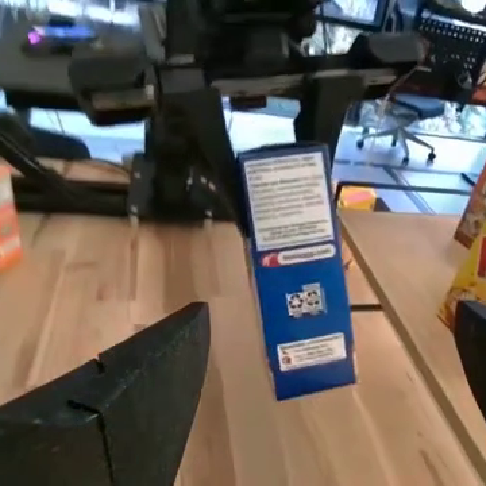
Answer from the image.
Width-wise, the blue box at [294, 245] comes in at 41 millimeters.
Taking its longest dimension, the blue box at [294, 245] measures about 118 millimeters.
In camera coordinates, the blue box at [294, 245] has a depth of 205 millimeters.
